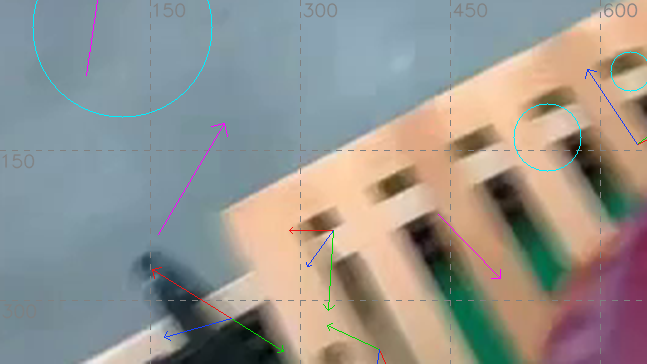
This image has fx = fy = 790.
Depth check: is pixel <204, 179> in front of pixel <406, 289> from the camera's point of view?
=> no
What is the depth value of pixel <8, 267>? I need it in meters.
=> 1.23
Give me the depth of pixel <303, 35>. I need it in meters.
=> 1.26
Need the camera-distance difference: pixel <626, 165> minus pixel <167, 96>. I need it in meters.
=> -1.04
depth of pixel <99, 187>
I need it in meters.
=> 1.24
